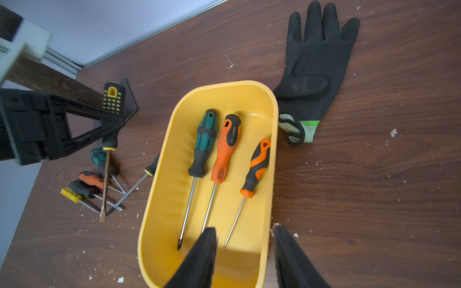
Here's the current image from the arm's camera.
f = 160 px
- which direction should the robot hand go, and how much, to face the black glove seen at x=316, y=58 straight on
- right: 11.2 centimeters; up: 8.9 centimeters
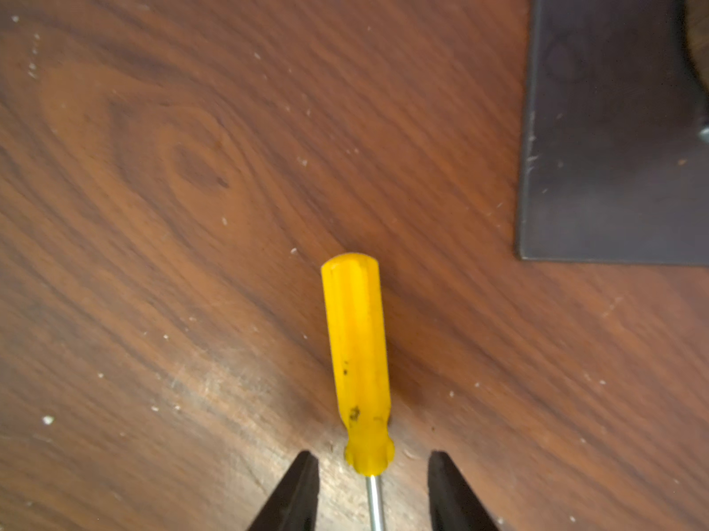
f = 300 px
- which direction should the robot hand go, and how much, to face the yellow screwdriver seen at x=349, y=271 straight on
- left: 0.6 centimeters; up: 5.1 centimeters
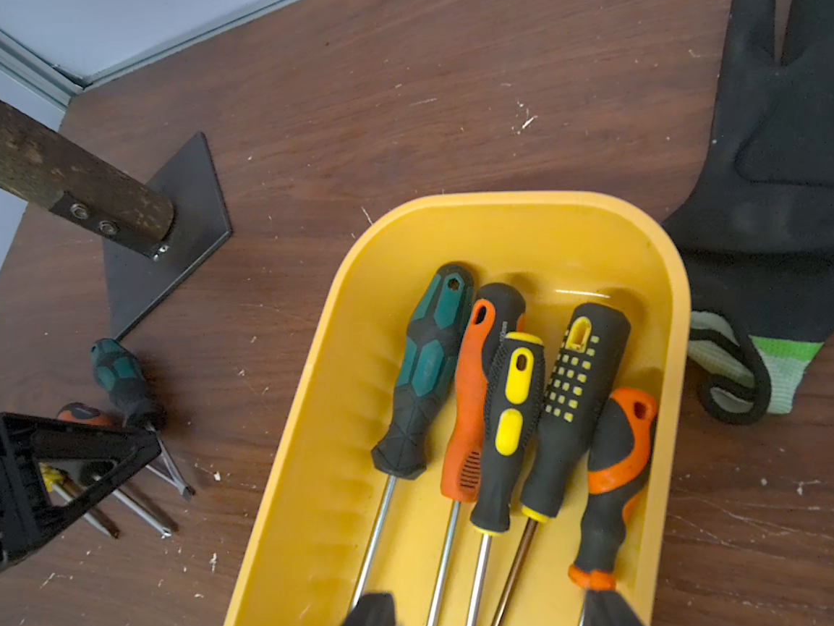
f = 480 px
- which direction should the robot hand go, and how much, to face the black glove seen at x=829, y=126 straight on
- right: 15.4 centimeters; up: 7.3 centimeters
